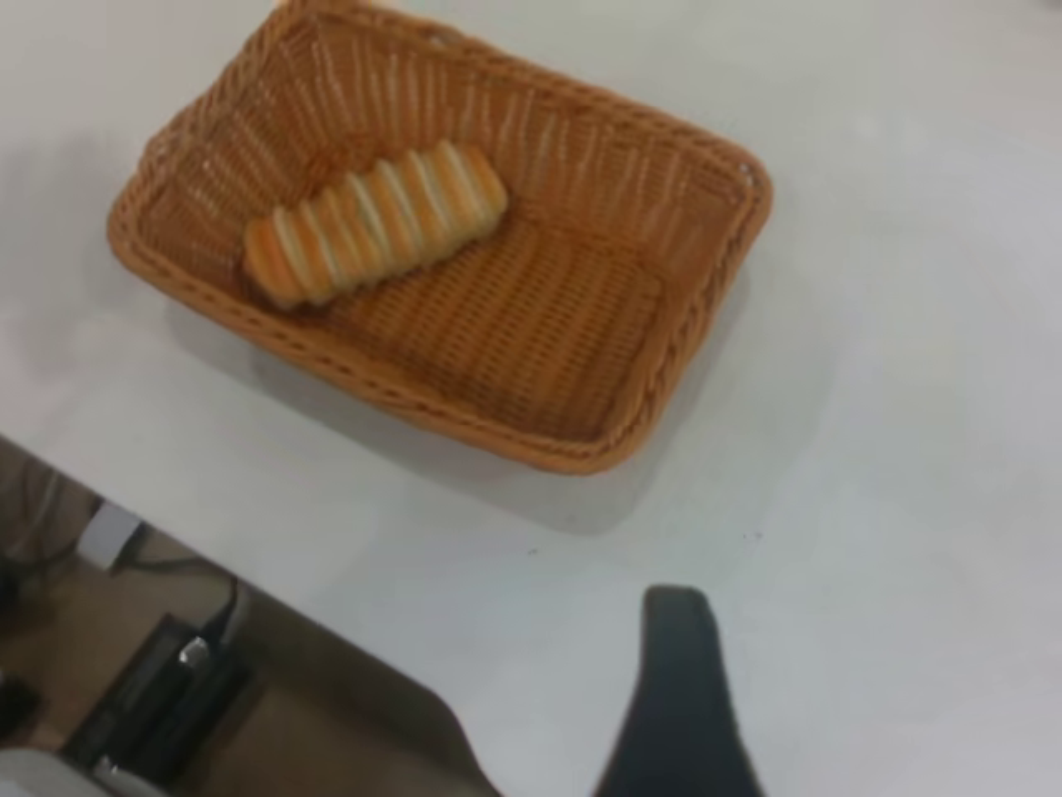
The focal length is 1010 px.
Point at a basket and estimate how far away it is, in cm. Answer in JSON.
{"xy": [697, 332], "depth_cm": 46.2}
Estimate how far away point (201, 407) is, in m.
0.560
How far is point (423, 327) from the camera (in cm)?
56.2
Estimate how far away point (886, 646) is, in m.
0.497
